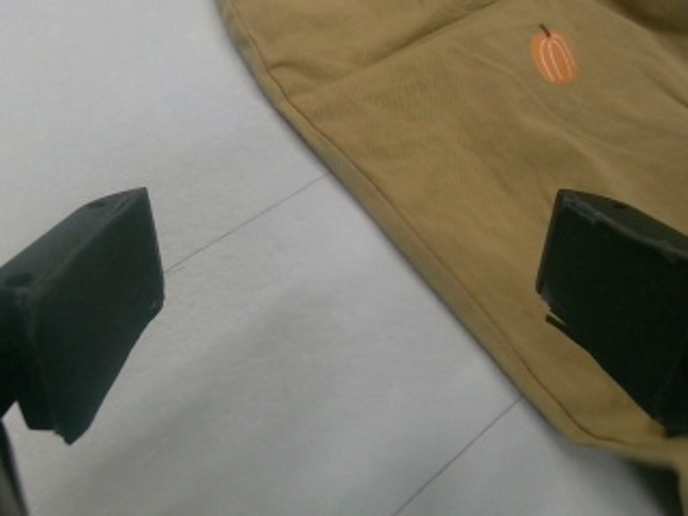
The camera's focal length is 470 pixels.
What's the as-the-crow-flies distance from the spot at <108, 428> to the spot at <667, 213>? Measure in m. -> It's about 0.192 m.
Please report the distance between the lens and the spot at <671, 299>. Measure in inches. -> Roughly 2.8 in from the viewpoint.
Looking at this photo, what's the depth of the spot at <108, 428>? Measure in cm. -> It's 12.1 cm away.
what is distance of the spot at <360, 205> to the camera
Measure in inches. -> Estimated at 6.3 in.
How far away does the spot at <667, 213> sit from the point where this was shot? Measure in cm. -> The spot at <667, 213> sits about 16.8 cm away.
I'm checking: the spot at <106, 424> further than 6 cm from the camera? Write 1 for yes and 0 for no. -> 1
